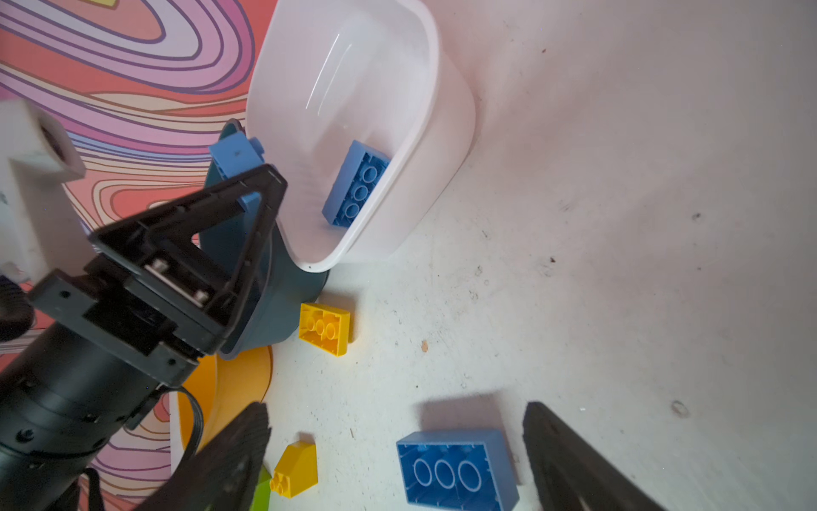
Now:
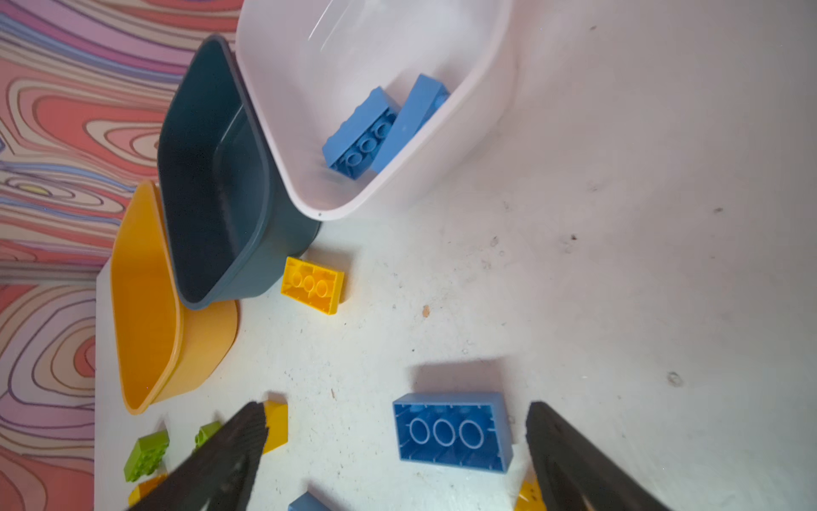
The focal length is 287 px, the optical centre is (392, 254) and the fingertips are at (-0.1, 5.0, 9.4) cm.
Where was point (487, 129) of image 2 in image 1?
[456, 161]
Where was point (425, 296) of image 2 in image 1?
[422, 331]
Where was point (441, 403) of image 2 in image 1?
[439, 443]
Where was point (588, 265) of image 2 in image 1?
[571, 287]
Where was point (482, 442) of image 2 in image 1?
[481, 484]
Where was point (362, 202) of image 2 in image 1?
[342, 250]
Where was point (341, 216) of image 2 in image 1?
[326, 268]
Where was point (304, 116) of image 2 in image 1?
[307, 175]
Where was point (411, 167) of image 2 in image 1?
[381, 213]
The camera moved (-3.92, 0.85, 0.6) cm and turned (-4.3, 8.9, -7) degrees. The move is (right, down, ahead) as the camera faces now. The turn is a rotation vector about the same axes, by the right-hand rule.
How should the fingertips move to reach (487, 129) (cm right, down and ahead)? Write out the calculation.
Match in image 1: (456, 161)
Lens distortion: small
With the camera's turn undone = (456, 161) rotated by (4.3, -8.9, 7) degrees = (424, 145)
Disparity in x = 424 - 487 = -63 px
Pixels from centre = 424 - 392 = 32 px
Depth = (focal length * move right - pixels from centre * move ahead) / disparity = (287 * (-3.92) - 32 * 0.6) / (-63) = (-1125.04 - 19.2) / (-63) = -1144.24 / (-63) = 18.2 cm
Right of the camera ~ 6.1 cm
Down from the camera ~ -7.5 cm
From the fingertips = (right, down, depth) - fingertips = (6.1, -7.5, 18.2) - (-0.1, 5.0, 9.4) = (6.2, -12.5, 8.8) cm
If I closed now, would that point be between the fingertips? no
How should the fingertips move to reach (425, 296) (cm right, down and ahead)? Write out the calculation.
Match in image 1: (422, 331)
Lens distortion: small
With the camera's turn undone = (422, 331) rotated by (4.3, -8.9, 7) degrees = (369, 309)
Disparity in x = 369 - 425 = -56 px
Pixels from centre = 369 - 392 = -23 px
Depth = (focal length * move right - pixels from centre * move ahead) / disparity = (287 * (-3.92) - (-23) * 0.6) / (-56) = (-1125.04 - (-13.8)) / (-56) = -1111.24 / (-56) = 19.8 cm
Right of the camera ~ 2.4 cm
Down from the camera ~ 2.7 cm
From the fingertips = (right, down, depth) - fingertips = (2.4, 2.7, 19.8) - (-0.1, 5.0, 9.4) = (2.5, -2.3, 10.4) cm
If I closed now, would that point be between the fingertips? no
